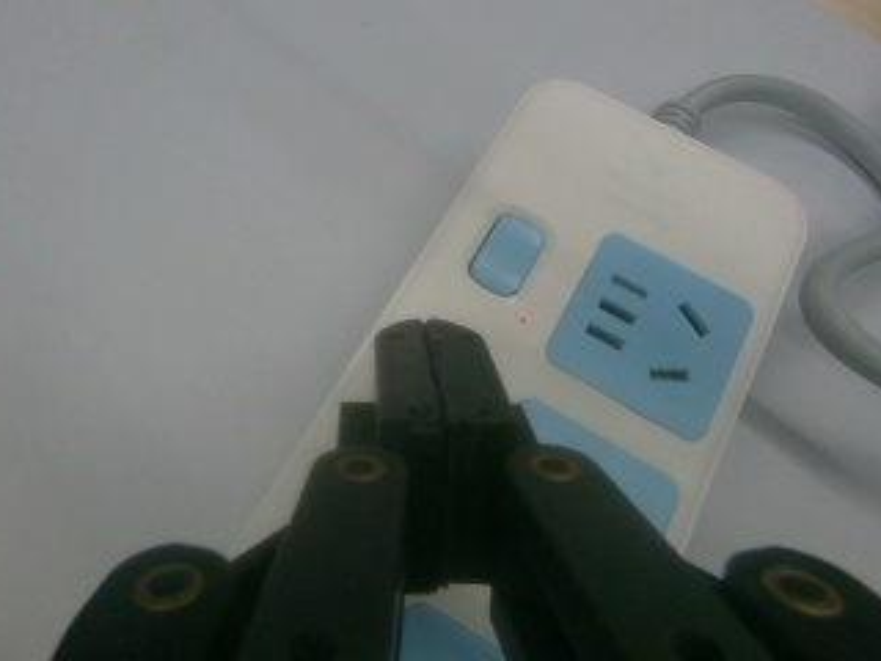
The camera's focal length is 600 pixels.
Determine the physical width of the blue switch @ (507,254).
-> 1.1 cm.
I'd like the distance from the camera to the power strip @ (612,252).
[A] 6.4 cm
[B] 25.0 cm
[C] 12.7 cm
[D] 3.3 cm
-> [C]
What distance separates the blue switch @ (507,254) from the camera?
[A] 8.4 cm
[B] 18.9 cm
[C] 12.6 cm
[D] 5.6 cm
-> [C]
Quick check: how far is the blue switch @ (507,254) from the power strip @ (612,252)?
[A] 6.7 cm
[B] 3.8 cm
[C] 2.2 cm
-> [C]
